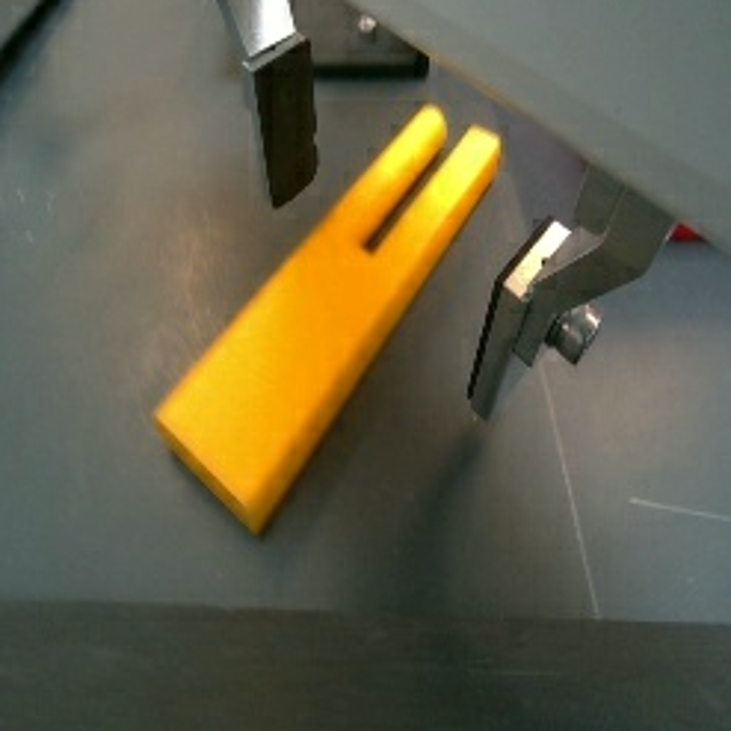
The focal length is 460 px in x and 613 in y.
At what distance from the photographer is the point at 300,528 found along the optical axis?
0.128 m

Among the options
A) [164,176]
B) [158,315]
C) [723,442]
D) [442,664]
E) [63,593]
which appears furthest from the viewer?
[164,176]

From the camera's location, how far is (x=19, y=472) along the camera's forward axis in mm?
135

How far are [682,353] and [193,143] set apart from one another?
210 mm

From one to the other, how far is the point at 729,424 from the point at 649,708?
91mm

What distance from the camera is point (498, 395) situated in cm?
13.0

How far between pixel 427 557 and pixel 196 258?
0.120 meters

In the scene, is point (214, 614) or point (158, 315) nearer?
point (214, 614)

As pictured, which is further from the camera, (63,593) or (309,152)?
(309,152)

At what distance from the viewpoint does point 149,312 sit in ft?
0.540

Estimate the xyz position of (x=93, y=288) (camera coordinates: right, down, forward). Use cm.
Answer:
(-10.2, -2.2, 17.0)

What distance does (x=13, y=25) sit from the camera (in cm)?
24.5

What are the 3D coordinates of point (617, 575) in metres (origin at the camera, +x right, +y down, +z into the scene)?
(0.066, 0.042, 0.122)

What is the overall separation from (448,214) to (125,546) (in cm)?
13.1

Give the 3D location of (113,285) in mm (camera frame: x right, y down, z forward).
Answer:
(-94, -23, 170)

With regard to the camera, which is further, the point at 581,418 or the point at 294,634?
the point at 581,418

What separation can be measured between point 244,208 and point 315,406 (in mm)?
92

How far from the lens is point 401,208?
0.190 metres

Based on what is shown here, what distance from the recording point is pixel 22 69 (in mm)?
246

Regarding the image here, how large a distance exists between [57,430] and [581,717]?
0.151m

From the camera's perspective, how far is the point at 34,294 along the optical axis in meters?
0.169

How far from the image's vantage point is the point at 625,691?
0.089 meters

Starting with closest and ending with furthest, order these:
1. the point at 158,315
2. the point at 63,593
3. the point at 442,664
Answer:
the point at 442,664 < the point at 63,593 < the point at 158,315
